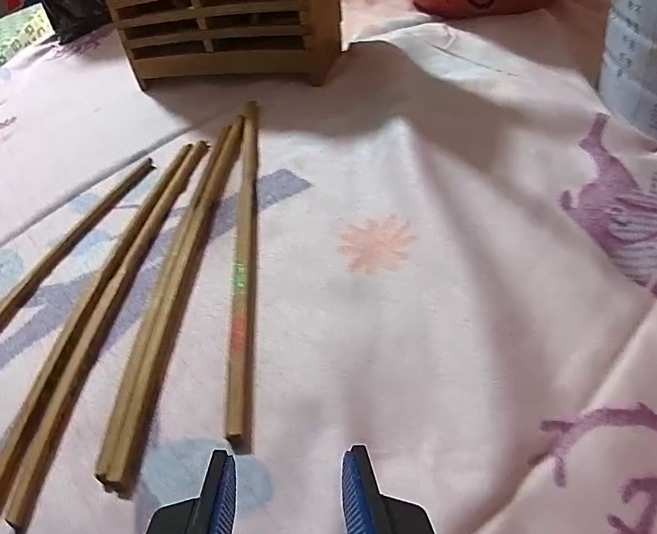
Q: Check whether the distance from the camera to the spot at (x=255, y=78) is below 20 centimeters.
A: No.
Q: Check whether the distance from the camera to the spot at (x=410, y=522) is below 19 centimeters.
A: Yes.
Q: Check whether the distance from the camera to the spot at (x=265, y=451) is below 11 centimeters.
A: No.
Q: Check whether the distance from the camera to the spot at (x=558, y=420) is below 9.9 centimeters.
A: No.
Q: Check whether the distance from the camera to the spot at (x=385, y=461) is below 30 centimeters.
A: Yes.
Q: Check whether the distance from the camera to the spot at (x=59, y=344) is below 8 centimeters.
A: No.
